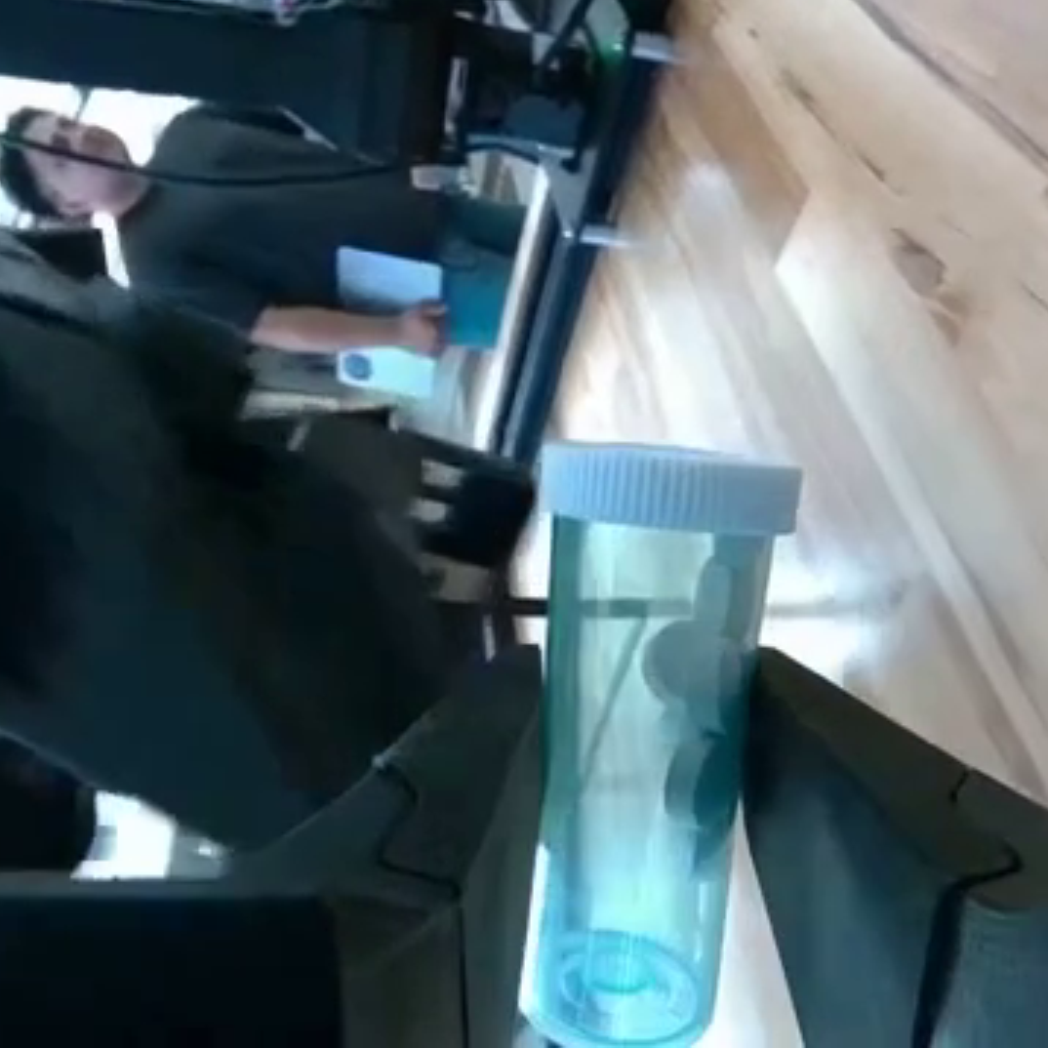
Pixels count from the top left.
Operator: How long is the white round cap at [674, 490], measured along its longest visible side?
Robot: It comes to about 1.0 inches.
